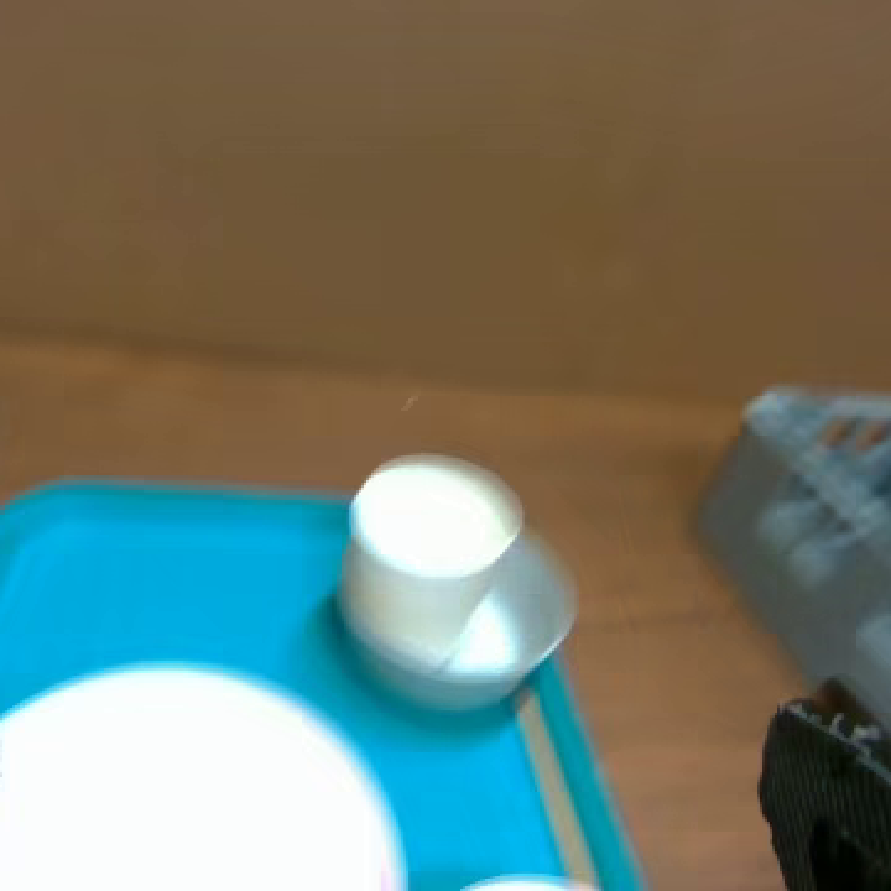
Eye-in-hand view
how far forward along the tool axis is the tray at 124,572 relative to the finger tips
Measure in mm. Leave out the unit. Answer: 294
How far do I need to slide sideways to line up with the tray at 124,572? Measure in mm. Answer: 142 left
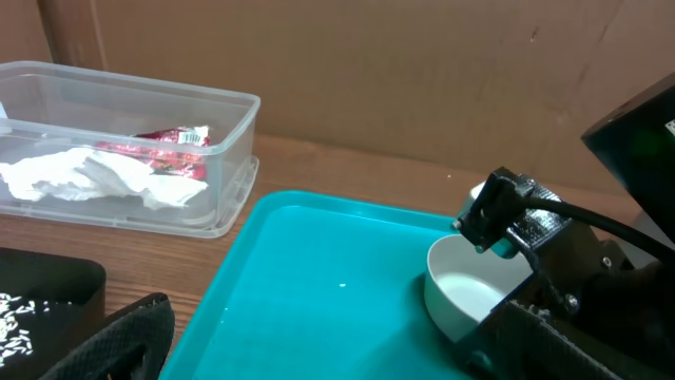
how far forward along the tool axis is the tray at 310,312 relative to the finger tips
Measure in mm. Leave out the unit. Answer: 148
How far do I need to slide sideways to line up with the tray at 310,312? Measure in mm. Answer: 24 left
